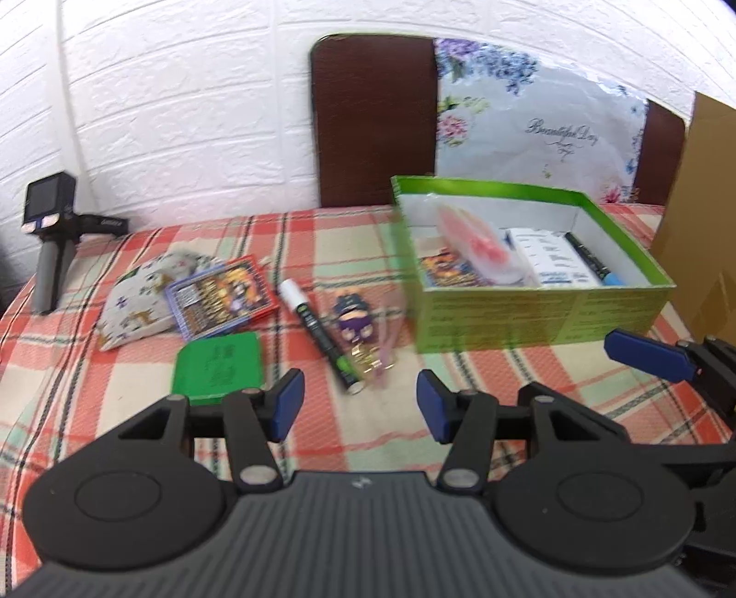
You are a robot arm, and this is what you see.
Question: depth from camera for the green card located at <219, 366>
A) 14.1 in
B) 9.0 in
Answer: B) 9.0 in

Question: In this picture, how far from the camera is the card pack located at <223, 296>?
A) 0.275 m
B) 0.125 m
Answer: A) 0.275 m

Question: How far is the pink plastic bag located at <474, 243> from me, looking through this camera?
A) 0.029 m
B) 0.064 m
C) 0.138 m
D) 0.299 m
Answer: D) 0.299 m

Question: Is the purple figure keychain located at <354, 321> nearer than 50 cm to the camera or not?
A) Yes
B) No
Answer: A) Yes

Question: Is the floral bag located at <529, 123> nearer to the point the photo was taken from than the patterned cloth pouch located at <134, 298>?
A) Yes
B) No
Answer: B) No

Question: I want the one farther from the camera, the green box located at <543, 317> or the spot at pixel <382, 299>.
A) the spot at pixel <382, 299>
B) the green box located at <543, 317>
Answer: A) the spot at pixel <382, 299>

